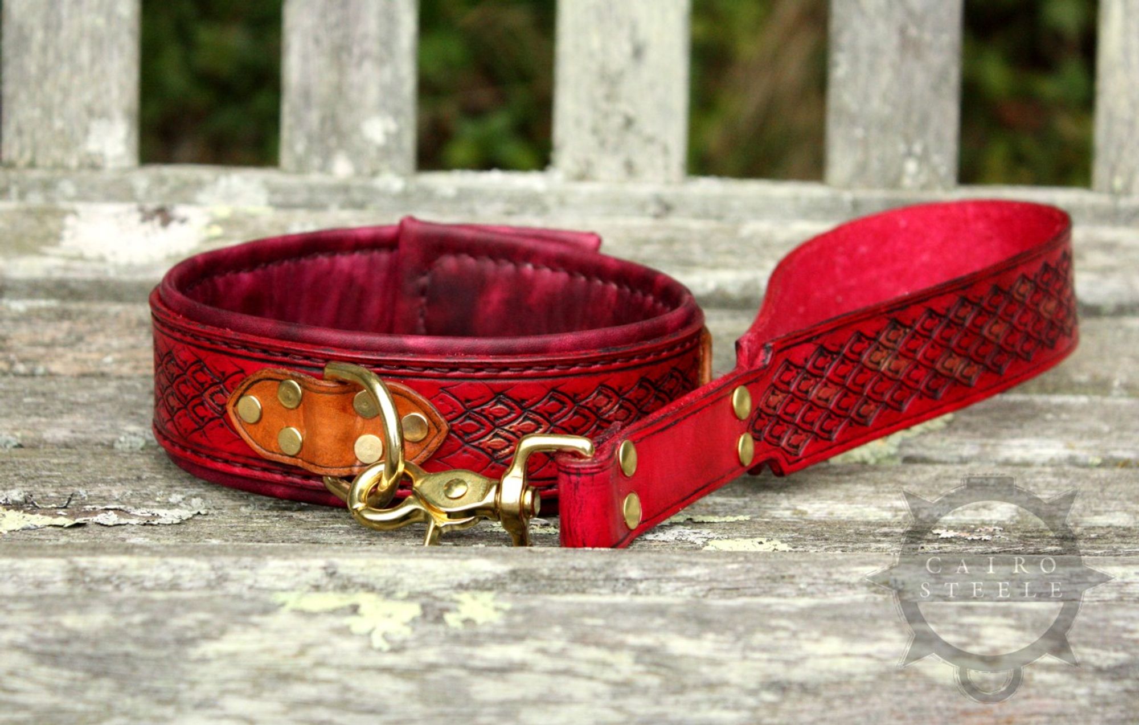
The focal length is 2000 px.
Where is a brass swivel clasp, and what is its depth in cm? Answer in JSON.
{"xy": [438, 486], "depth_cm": 45.8}
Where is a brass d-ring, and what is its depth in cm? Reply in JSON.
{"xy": [392, 432], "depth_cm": 45.8}
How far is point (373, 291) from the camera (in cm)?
61.6
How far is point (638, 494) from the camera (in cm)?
46.8
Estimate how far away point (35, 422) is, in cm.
54.6
